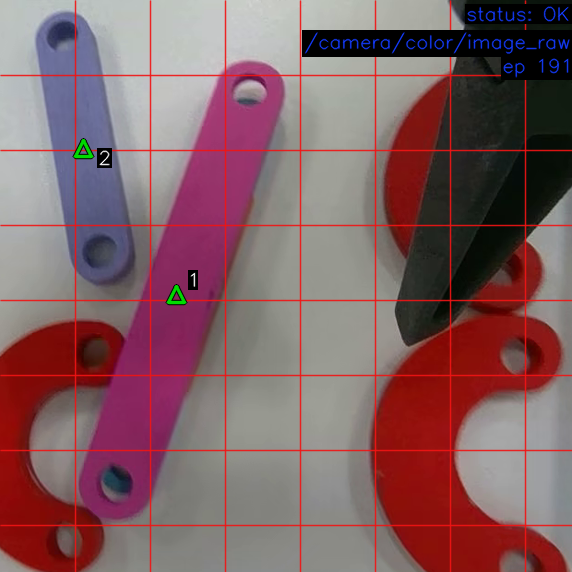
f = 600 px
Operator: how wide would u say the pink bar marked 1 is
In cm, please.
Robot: roughly 2.0 cm
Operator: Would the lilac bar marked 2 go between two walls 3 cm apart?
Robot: yes
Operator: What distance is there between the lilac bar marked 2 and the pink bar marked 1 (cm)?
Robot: Somewhere around 5.3 cm.
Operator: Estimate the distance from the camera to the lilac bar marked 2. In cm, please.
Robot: Close to 17.6 cm.
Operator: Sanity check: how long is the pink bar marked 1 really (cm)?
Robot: It measures roughly 13.2 cm.
